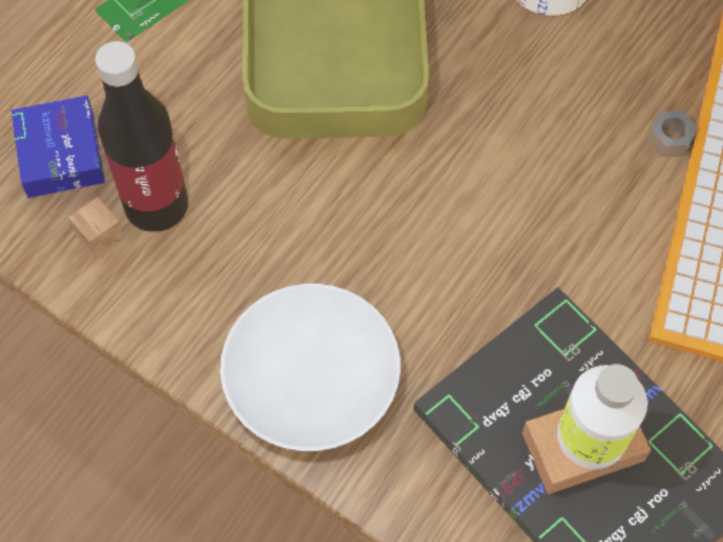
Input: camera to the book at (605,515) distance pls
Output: I'd say 106.8 centimeters.
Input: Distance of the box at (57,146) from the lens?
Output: Close to 120.9 centimeters.
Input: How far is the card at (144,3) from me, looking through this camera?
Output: 131.6 centimeters or so.
